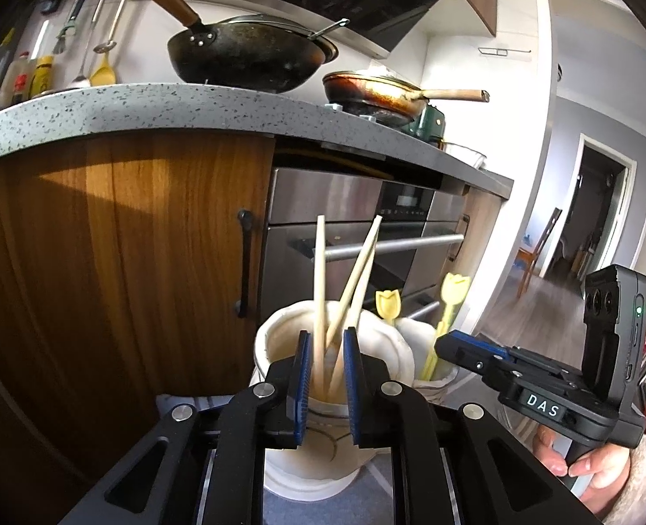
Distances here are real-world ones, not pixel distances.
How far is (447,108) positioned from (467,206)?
0.672m

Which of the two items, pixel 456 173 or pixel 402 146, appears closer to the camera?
pixel 402 146

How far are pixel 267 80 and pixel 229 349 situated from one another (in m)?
0.485

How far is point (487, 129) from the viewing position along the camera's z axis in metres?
0.894

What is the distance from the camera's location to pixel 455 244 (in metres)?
0.745

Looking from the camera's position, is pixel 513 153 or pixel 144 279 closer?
pixel 144 279

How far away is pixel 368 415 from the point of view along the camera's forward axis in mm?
68

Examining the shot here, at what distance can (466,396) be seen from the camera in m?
0.289

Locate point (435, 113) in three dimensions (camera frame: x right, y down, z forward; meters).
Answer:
(0.478, -0.647, 0.954)

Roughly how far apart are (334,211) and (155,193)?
0.820 ft

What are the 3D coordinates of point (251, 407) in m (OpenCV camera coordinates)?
(-0.021, 0.042, 0.068)

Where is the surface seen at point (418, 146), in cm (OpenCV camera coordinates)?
(15.8, -19.6, 40.2)

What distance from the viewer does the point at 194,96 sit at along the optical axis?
0.187 metres

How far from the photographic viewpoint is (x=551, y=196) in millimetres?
2348

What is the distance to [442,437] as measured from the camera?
6.1cm

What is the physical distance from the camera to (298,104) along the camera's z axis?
252 millimetres

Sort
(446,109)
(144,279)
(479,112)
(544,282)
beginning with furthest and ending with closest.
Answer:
(544,282) → (446,109) → (479,112) → (144,279)

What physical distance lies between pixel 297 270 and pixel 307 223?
0.075 metres

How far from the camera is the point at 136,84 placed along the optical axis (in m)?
0.147

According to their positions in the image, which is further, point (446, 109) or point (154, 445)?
point (446, 109)

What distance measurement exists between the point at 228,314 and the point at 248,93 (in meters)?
0.279

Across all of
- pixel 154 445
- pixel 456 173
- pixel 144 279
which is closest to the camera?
pixel 154 445

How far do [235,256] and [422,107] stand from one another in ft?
2.172
